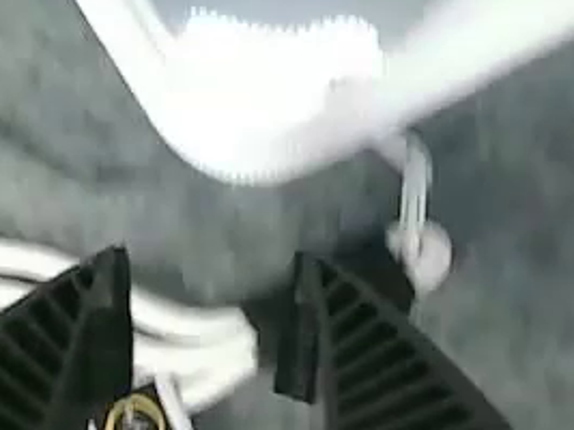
* **the spot at pixel x=501, y=115 distance to camera:** 200mm
* **sensor-to-spot at pixel x=489, y=181 distance:** 201mm
* **dist the spot at pixel x=69, y=254 to the spot at pixel x=489, y=181:** 88mm
* **the spot at pixel x=570, y=302 depth value:** 203mm
